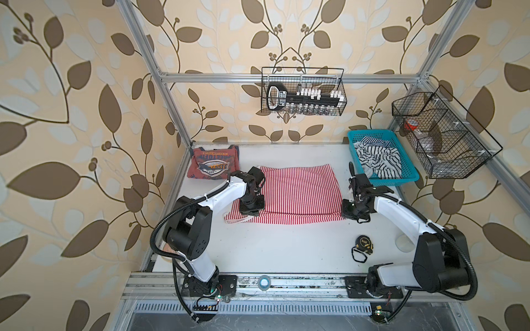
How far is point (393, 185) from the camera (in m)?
1.020
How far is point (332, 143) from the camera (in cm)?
125.4
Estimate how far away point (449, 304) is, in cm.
72.9
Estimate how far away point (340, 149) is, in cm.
121.6
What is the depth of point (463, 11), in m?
0.724
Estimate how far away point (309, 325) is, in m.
0.687
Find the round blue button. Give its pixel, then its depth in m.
(264, 282), 0.769 m
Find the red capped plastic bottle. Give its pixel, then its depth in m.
(411, 123), 0.896 m
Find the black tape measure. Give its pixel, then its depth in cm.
(363, 243), 83.0 cm
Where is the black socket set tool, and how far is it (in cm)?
(307, 101), 84.7 cm
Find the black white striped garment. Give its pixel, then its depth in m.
(377, 157), 1.090 m
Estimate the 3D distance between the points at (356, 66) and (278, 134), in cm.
52.0
